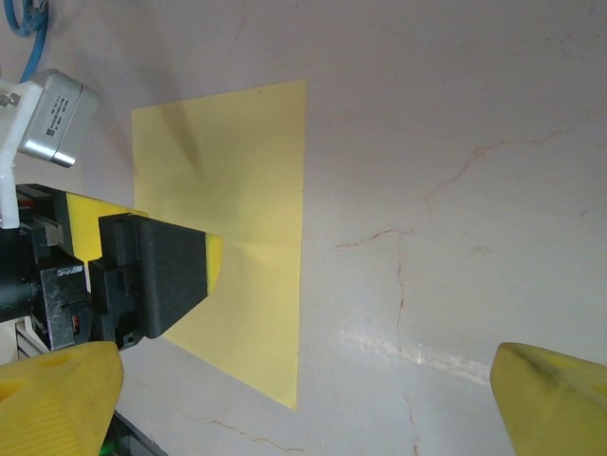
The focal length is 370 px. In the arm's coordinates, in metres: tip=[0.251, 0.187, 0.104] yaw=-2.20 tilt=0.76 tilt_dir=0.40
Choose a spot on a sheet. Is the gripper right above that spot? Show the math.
Sheet: at (237, 180)
Going straight down, the gripper lands at: (438, 287)
Gap right in the image: about -0.134 m
Gap up in the image: about 0.048 m
Image right, in the arm's axes = (cos(yaw), sin(yaw)) = (cos(-2.20), sin(-2.20)) = (-0.589, -0.808)
Image up, in the arm's axes = (-sin(yaw), cos(yaw)) = (0.808, -0.589)
Move = gap right * image right + gap up * image up = -0.134 * (-0.589, -0.808) + 0.048 * (0.808, -0.589) = (0.118, 0.080) m
Target = tip + move = (0.251, 0.187) + (0.118, 0.080) = (0.369, 0.267) m
Distance to move = sqrt(0.118^2 + 0.080^2) = 0.143 m
Lined up (within 0.02 m)? 0.143 >= 0.02, so no
